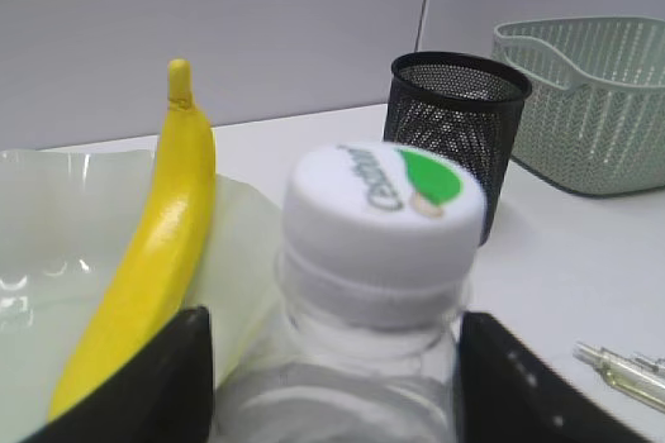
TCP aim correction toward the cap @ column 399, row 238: 1.0 centimeters right, 3.5 centimeters up
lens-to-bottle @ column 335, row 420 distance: 10.3 centimeters
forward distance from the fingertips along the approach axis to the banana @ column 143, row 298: 13.1 centimeters
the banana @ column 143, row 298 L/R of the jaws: Left
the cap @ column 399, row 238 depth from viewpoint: 9.5 centimeters
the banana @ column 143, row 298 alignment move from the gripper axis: 7.8 centimeters left, 6.2 centimeters down
